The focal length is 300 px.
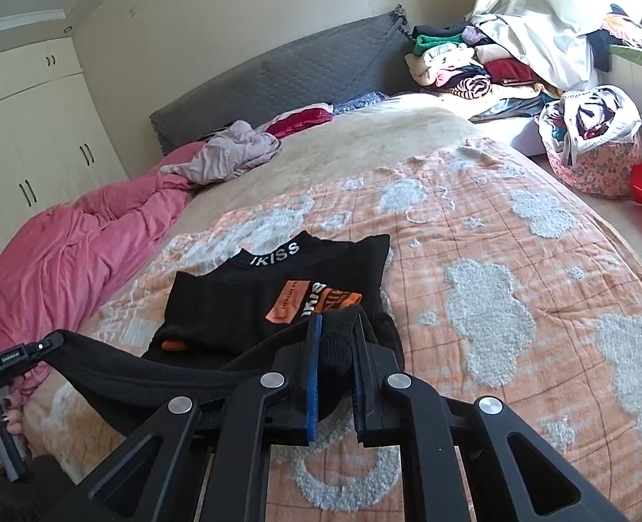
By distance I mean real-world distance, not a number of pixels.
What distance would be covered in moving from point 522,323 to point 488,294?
5.6 cm

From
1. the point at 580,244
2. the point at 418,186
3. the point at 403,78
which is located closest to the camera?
the point at 580,244

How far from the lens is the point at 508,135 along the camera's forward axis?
1.228m

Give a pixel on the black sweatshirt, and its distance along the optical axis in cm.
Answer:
(260, 299), 41.6 cm

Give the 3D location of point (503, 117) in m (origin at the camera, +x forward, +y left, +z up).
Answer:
(1.244, -0.974, 0.767)

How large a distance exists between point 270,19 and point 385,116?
4.855 ft

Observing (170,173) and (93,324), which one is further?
(170,173)

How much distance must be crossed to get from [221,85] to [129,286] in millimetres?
1851

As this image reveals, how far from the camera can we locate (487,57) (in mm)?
1138

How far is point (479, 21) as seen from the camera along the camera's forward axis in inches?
44.48

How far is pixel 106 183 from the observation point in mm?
2335

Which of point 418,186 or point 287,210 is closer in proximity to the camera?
point 418,186

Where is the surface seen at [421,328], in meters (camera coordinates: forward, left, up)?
(0.287, -0.101, -0.069)

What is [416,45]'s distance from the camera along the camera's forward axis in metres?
1.371

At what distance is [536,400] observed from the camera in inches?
7.08

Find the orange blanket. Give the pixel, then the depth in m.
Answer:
[531, 280], 0.272 m

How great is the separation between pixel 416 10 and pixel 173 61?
203.4 cm

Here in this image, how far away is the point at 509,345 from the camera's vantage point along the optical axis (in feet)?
0.760

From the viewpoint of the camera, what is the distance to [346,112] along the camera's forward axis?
5.412ft
